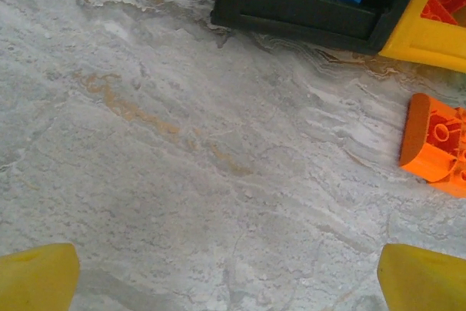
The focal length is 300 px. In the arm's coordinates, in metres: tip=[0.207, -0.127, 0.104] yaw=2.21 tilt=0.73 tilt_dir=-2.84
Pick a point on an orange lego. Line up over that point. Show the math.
Orange lego: at (435, 143)
Going straight down, the gripper lands at: (184, 241)
Offset right in the image ≈ 0.180 m
Offset up in the image ≈ 0.066 m
Image right, in the arm's axes = (cos(yaw), sin(yaw)) = (cos(2.21), sin(2.21)) = (-0.597, 0.803)
Image up, in the arm's axes = (-sin(yaw), cos(yaw)) = (-0.803, -0.597)
Move = offset right × image right + offset up × image up = 0.180 × (-0.597, 0.803) + 0.066 × (-0.803, -0.597) = (-0.160, 0.105) m
Goal = tip + move = (0.207, -0.127) + (-0.160, 0.105) = (0.047, -0.022) m
Distance to move = √((-0.160)² + 0.105²) = 0.191 m
Lined up to begin with (within 0.02 m)? 0.191 ≥ 0.02, so no
